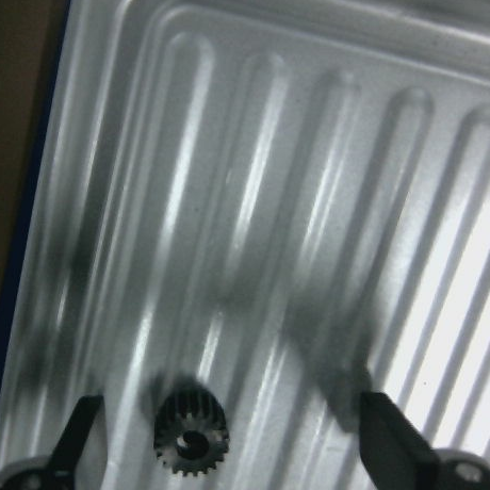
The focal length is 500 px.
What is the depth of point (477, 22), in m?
0.13
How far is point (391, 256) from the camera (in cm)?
14.0
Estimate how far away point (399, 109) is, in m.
0.13
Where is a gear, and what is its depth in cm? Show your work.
Position in the image: (190, 428)
Opposite edges: (154, 431), (227, 431)
Size in pixels = 227 − 154 = 73 px
Physical size ≈ 2.1 cm
Depth = focal length × physical size / size in pixels = 500 × 2.1 / 73 = 14.4 cm
